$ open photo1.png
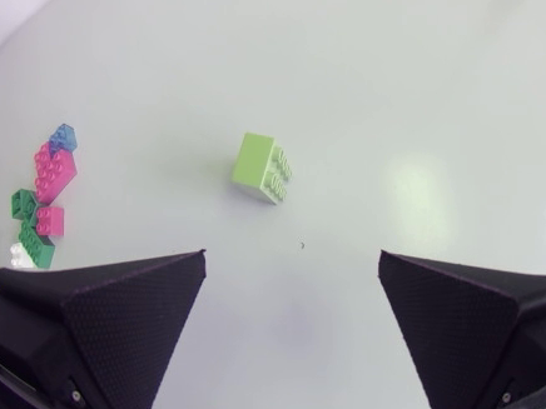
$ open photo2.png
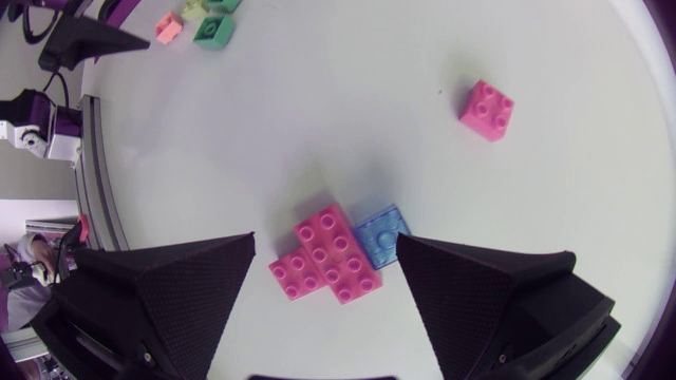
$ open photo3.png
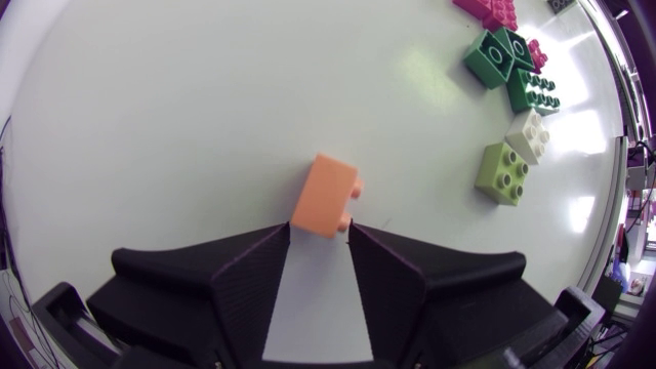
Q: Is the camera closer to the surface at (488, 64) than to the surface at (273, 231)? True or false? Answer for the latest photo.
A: False
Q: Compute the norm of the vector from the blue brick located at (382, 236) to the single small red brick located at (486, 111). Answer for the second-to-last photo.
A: 10.6 centimeters
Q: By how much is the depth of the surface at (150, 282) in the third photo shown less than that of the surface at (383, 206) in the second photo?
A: 12.3 centimeters
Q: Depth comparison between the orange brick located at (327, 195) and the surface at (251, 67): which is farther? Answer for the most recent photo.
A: The surface at (251, 67)
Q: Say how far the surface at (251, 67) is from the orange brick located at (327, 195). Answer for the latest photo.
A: 9.1 centimeters
